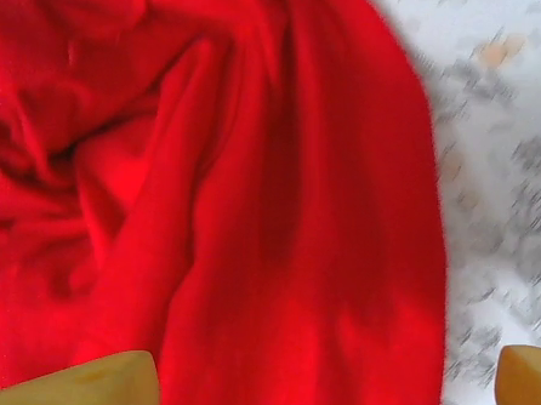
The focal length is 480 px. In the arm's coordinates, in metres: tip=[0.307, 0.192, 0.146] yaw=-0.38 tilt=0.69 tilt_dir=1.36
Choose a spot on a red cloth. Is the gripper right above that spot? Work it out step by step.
Red cloth: pixel (181, 159)
Going straight down, the gripper lands at: (356, 339)
Error right in the image ≈ -0.061 m
Error up in the image ≈ 0.065 m
Image right, in the arm's axes = (cos(yaw), sin(yaw)) = (cos(-0.38), sin(-0.38)) = (0.929, -0.371)
Image up, in the arm's axes = (-sin(yaw), cos(yaw)) = (0.371, 0.929)
Move = error right × image right + error up × image up = -0.061 × (0.929, -0.371) + 0.065 × (0.371, 0.929) = (-0.033, 0.083) m
Goal = tip + move = (0.307, 0.192) + (-0.033, 0.083) = (0.274, 0.275) m
Distance to move = √((-0.033)² + 0.083²) = 0.089 m
Lined up (within 0.02 m)? 0.089 ≥ 0.02, so no
